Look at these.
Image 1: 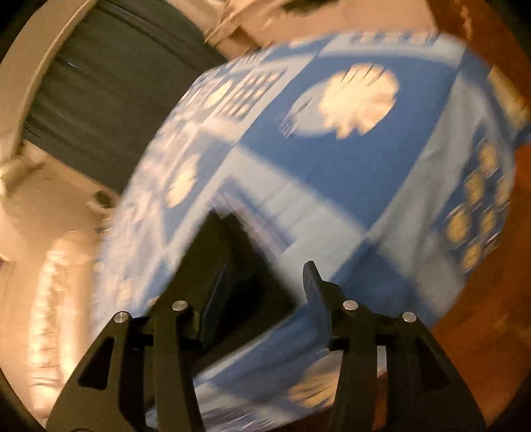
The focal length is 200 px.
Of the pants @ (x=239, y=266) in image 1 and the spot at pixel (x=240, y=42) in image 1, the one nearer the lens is the pants @ (x=239, y=266) in image 1.
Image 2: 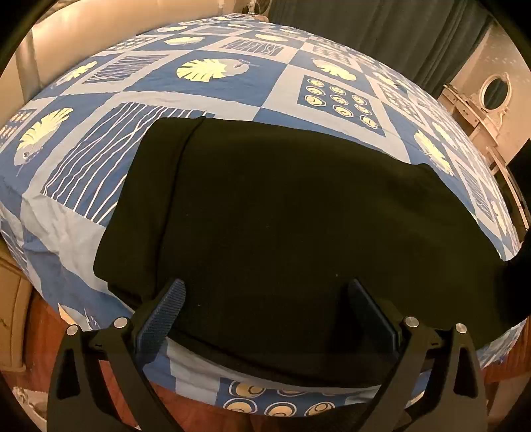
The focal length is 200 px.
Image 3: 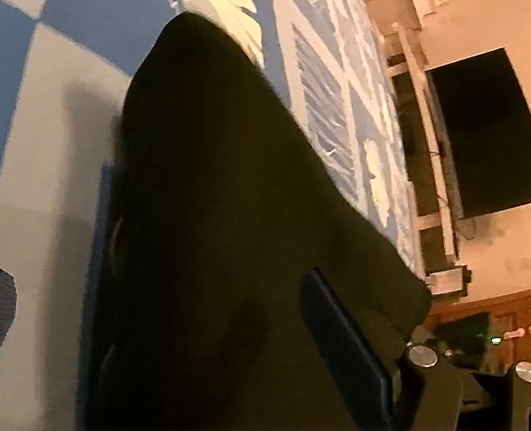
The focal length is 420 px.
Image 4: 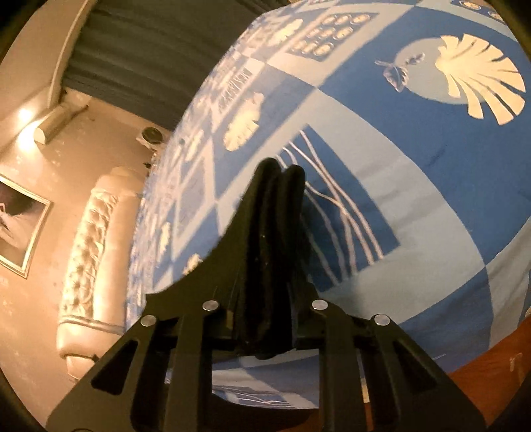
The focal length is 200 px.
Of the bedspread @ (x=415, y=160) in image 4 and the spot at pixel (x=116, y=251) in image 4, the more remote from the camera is the spot at pixel (x=116, y=251) in image 4.
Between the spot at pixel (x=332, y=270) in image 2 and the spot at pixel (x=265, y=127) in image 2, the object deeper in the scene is the spot at pixel (x=265, y=127) in image 2.
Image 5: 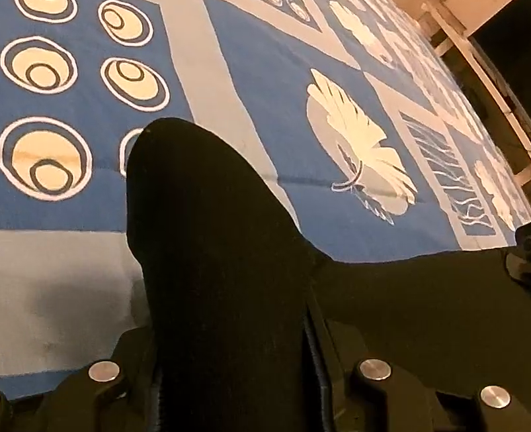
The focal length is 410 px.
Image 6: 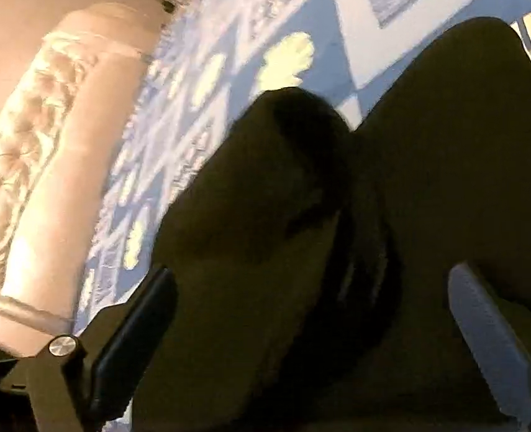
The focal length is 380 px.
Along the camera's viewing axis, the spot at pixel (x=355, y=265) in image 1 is 5in out.
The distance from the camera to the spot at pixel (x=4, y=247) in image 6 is 41in.
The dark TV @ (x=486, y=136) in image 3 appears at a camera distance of 67in.
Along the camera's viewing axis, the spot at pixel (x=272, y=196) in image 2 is 5in out.
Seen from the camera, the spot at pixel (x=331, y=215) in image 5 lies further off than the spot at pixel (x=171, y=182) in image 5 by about 5in.
